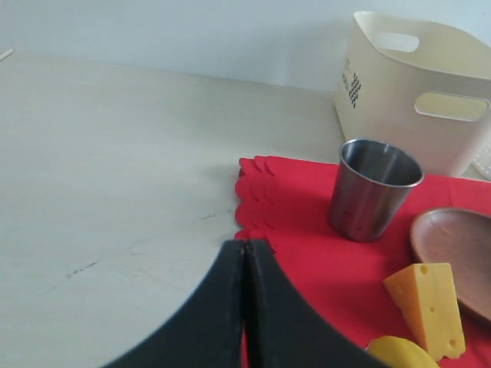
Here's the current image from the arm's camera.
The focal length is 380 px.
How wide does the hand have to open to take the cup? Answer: Approximately 6.3 centimeters
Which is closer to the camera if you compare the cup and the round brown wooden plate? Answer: The cup
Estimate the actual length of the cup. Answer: Approximately 9.7 centimeters
